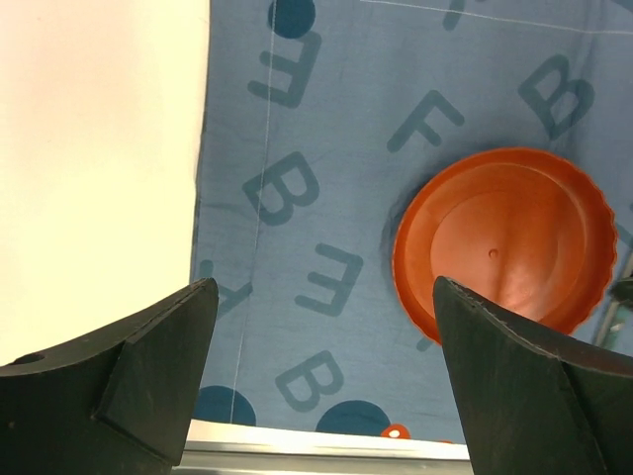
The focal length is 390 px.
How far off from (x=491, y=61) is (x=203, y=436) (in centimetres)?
40.2

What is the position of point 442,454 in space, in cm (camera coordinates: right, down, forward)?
(11.8, 21.0, 37.2)

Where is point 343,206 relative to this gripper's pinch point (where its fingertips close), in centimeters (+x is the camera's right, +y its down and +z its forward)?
(1.7, -4.5, 16.3)

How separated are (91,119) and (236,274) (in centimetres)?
16.4

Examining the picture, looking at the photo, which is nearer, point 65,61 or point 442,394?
point 65,61

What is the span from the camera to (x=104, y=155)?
0.299m

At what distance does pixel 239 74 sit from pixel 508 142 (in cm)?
21.7

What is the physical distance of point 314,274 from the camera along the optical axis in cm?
32.4

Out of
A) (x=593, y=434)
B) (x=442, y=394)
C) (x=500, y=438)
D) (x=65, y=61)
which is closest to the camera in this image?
(x=593, y=434)

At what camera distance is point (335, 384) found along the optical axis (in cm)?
34.6

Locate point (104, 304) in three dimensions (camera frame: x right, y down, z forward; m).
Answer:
(-0.183, 0.056, 0.324)

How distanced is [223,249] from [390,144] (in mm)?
159

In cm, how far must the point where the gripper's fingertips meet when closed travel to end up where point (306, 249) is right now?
17.1

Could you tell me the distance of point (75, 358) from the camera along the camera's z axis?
7.5cm

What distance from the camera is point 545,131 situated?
30.5cm

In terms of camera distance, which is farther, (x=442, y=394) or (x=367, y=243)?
(x=442, y=394)

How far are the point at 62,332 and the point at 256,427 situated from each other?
18.8 cm

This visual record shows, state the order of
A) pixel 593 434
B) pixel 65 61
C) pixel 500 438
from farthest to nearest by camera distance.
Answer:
1. pixel 65 61
2. pixel 500 438
3. pixel 593 434

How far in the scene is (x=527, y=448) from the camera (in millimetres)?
80

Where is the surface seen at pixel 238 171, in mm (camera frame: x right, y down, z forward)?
(-65, -52, 303)

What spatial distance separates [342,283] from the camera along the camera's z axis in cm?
32.7

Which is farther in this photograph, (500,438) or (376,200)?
(376,200)

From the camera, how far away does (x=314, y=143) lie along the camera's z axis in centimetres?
30.1

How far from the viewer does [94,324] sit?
0.327 metres

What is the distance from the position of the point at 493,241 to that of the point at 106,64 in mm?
333

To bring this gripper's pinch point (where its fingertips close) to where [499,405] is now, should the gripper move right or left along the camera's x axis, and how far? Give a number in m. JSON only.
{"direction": "right", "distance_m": 0.042}

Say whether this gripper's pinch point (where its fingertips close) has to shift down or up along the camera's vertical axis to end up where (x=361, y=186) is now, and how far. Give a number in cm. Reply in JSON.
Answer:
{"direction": "up", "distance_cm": 6.0}
